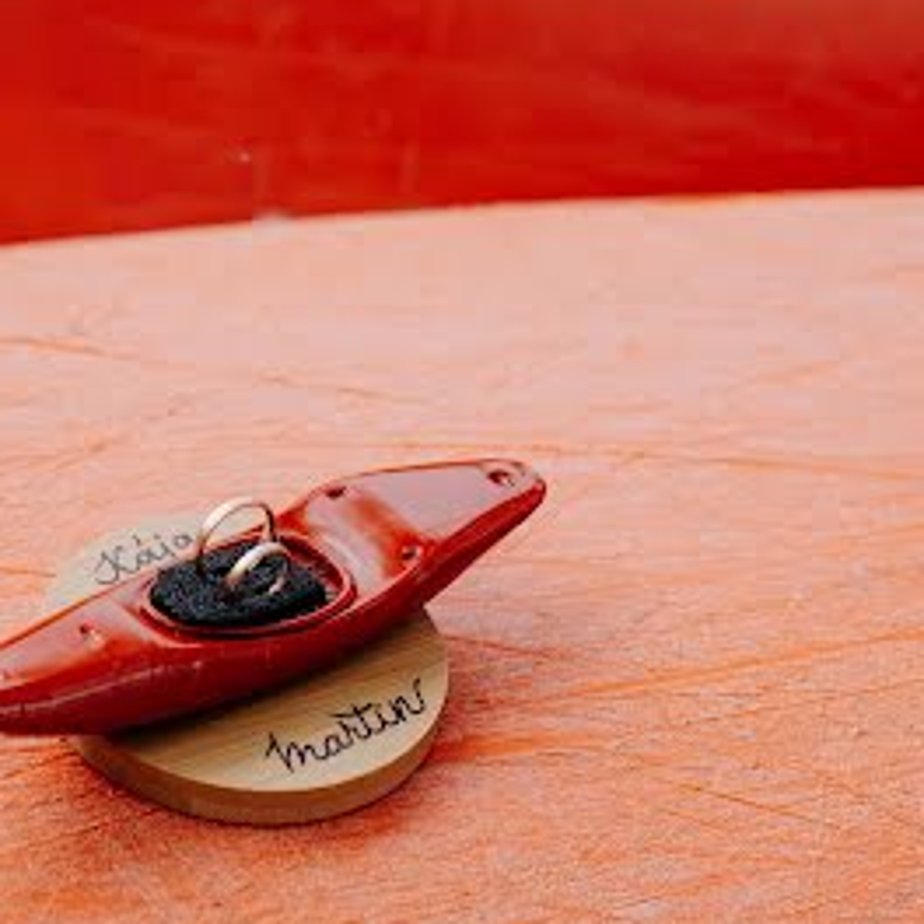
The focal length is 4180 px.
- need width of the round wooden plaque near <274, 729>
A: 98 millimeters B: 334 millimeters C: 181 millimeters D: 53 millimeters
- A: 98 millimeters
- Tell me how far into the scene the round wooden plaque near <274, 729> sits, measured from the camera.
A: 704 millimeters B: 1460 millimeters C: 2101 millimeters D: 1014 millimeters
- D: 1014 millimeters
